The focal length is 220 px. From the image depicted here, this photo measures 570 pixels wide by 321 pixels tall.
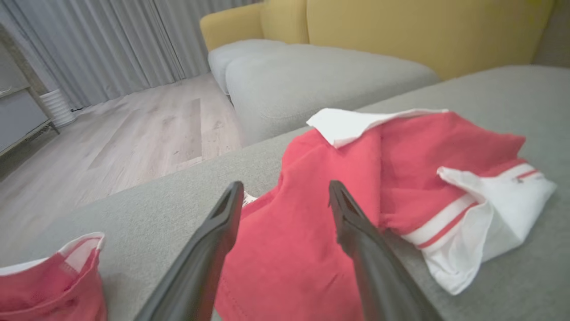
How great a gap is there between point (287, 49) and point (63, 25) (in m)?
3.213

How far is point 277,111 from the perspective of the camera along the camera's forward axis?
0.569 m

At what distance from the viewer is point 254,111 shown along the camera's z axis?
646 mm

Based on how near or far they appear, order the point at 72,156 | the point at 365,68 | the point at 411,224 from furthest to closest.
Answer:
1. the point at 72,156
2. the point at 365,68
3. the point at 411,224

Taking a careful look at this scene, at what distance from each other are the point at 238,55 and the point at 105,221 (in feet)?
4.892

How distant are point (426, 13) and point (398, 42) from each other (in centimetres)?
13.5

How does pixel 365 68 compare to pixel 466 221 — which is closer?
pixel 466 221

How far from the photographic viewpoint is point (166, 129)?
1.605 m

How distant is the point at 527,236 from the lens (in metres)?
0.155

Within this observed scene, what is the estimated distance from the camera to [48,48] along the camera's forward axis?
2.506 metres

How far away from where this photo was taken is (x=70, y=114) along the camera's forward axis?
237.2 centimetres

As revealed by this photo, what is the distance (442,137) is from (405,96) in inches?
9.87

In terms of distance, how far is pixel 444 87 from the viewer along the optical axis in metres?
0.405

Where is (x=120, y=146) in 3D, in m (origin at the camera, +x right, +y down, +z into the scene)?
(-1.153, -0.169, 1.497)

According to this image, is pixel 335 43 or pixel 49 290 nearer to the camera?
pixel 49 290

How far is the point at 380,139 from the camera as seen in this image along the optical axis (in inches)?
8.26

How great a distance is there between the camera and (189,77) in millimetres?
3182

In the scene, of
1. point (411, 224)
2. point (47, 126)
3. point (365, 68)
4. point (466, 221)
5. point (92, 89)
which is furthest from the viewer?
point (92, 89)

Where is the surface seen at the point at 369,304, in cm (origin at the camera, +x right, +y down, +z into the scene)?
(2.5, 4.0, 6.4)

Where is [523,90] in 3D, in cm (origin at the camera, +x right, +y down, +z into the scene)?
(39.0, -13.1, 33.6)

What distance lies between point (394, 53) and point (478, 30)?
0.958ft

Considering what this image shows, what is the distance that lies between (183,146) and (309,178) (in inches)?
50.37

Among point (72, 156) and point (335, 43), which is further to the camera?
point (72, 156)
